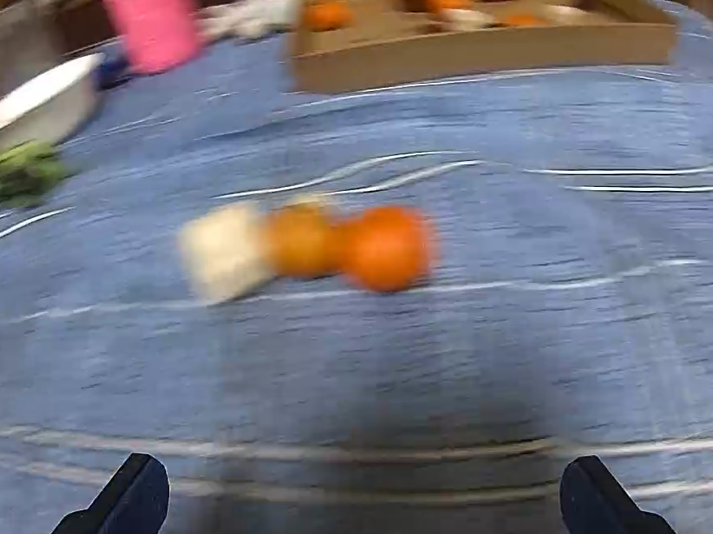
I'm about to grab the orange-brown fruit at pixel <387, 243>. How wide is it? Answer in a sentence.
It measures about 33 mm.
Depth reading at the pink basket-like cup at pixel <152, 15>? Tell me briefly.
Somewhere near 398 mm.
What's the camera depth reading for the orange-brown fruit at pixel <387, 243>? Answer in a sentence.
The orange-brown fruit at pixel <387, 243> sits about 180 mm away.
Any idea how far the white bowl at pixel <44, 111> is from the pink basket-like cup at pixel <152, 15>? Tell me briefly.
Estimated: 147 mm.
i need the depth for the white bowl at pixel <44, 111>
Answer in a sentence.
The depth is 346 mm.
